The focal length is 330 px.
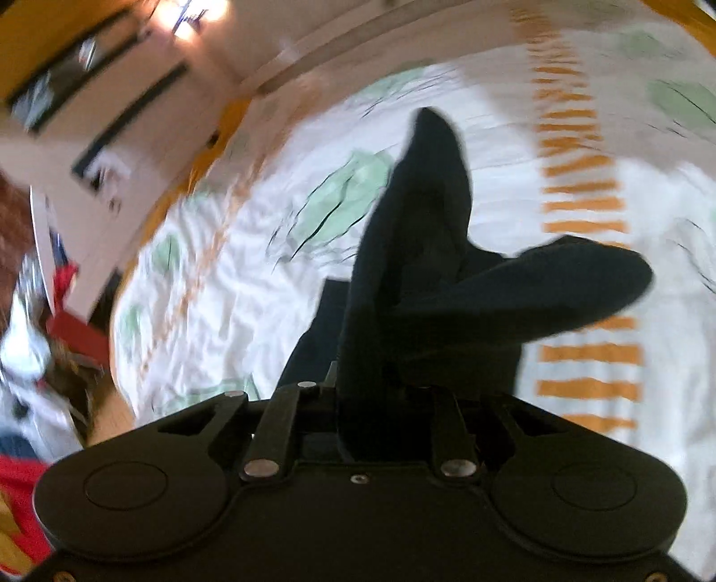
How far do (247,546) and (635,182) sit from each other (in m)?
0.419

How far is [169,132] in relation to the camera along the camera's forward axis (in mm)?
1073

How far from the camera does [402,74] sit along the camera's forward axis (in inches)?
29.66

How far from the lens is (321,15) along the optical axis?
0.912 m

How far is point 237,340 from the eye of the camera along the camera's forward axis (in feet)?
1.697

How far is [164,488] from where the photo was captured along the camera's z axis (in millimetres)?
45

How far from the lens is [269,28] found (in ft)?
3.269

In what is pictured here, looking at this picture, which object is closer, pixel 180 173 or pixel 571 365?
pixel 571 365

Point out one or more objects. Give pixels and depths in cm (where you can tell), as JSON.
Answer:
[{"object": "sheet", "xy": [223, 291], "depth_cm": 64.0}, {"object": "garment", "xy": [402, 268]}]

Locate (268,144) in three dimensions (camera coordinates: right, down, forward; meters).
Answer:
(-0.315, -0.501, 1.011)

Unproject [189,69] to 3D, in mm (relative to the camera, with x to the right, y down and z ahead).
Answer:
(-763, -993, 1079)

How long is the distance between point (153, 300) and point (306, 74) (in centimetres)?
99.0

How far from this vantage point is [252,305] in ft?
1.816

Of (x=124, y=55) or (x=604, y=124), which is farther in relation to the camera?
(x=124, y=55)

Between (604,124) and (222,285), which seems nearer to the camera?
(604,124)

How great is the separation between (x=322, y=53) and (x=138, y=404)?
1320mm

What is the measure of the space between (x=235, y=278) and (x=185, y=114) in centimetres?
99.3

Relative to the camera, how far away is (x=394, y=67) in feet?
2.644
